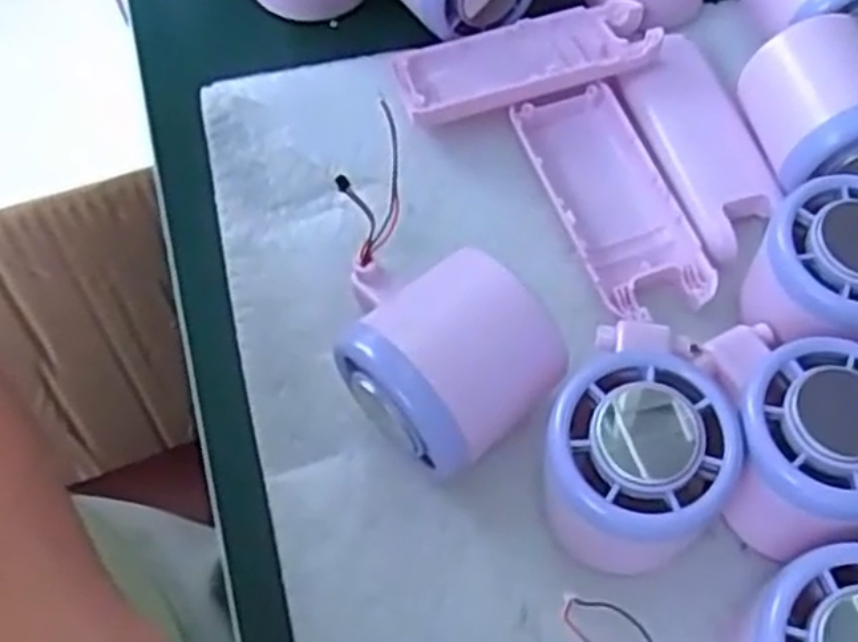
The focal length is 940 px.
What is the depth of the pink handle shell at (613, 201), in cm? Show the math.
Edge pixels: (579, 92), (695, 308)
Physical size ≈ 9.4 cm
Apparent size = √((695 − 579)² + (308 − 92)²) = 245 px
Depth = focal length × physical size ÷ apparent size = 940 × 9.4 ÷ 245 = 36.1 cm
